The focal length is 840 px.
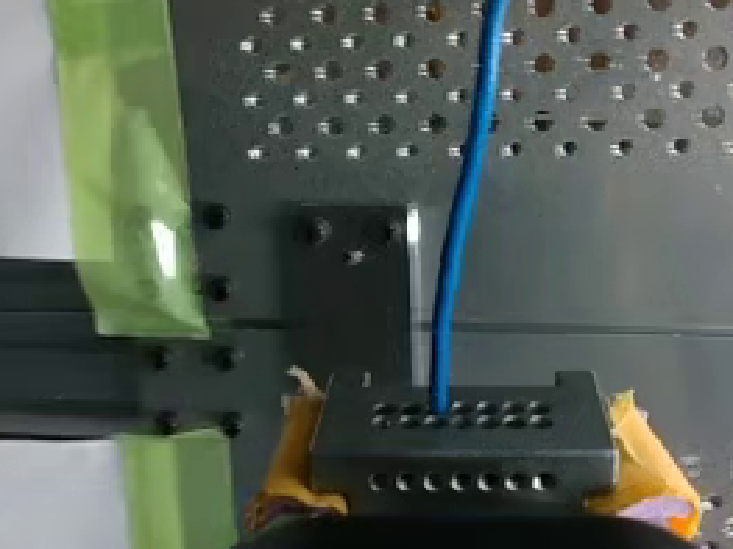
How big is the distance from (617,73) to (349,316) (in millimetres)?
139

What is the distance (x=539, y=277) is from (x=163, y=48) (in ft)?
0.56

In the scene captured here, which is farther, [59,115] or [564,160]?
[59,115]

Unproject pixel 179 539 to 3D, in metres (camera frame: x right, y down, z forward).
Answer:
(-0.084, 0.121, 0.388)

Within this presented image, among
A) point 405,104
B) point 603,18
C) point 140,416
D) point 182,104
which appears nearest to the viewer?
point 603,18

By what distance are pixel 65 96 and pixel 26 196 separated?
0.148 ft

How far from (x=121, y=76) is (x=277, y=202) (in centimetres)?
7.8

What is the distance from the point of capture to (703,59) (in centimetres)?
29.1

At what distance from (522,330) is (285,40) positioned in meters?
0.14

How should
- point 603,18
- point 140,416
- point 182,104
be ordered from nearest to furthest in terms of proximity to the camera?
point 603,18
point 182,104
point 140,416

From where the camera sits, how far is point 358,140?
329mm

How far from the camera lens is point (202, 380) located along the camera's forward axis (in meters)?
0.37

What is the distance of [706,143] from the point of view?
296mm

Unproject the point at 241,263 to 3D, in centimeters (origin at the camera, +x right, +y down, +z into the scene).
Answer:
(-5.1, -0.4, 35.2)

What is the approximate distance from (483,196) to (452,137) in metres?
0.03

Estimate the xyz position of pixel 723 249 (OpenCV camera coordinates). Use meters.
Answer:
(0.132, -0.010, 0.302)

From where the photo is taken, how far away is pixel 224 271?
1.164 ft

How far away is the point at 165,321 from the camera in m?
0.36

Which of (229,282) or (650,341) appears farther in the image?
(229,282)

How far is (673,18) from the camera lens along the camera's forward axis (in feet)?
0.95

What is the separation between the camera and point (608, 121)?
303mm

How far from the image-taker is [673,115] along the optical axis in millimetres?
297
